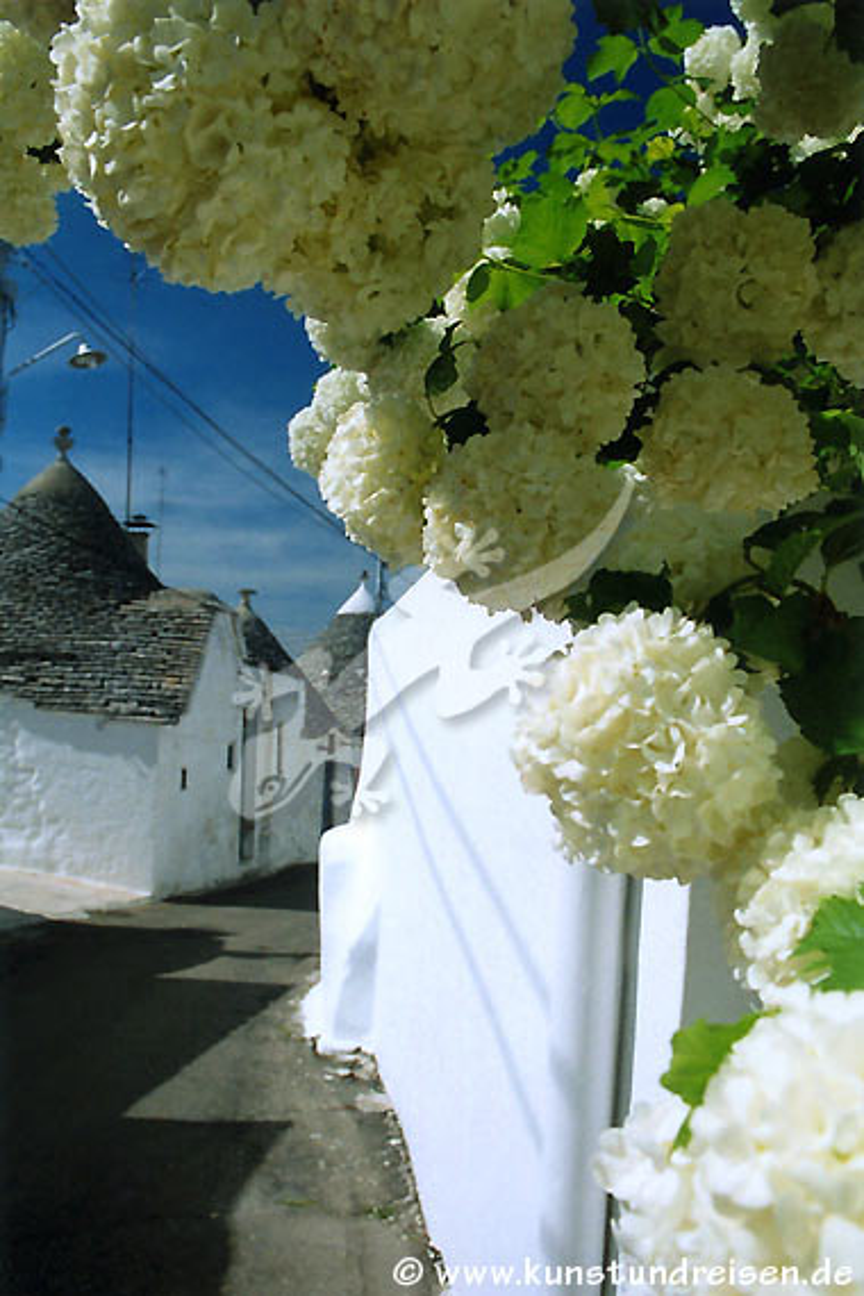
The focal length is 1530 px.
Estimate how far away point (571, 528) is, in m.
0.536
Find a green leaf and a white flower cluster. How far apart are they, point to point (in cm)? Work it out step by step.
Green leaf: pixel (619, 594), depth ≈ 52.3 cm
White flower cluster: pixel (651, 749), depth ≈ 49.5 cm
Gap across the image ≈ 5.2 cm
Depth gap = 52.3 − 49.5 = 2.8 cm
Distance = √(gap across the image² + depth gap²) = √(5.2² + 2.8²) = 5.9 cm
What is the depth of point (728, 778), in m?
0.489
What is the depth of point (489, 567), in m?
0.537
